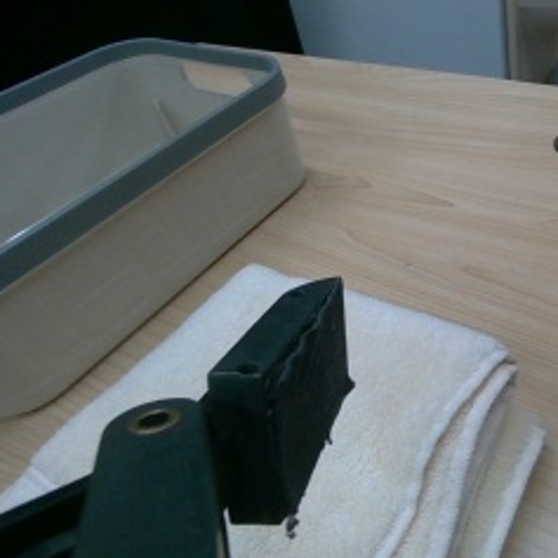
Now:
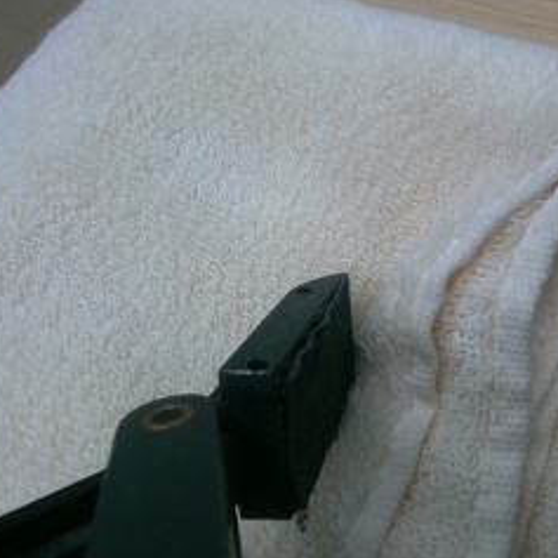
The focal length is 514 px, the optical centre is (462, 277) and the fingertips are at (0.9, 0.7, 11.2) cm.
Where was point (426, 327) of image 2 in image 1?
[421, 466]
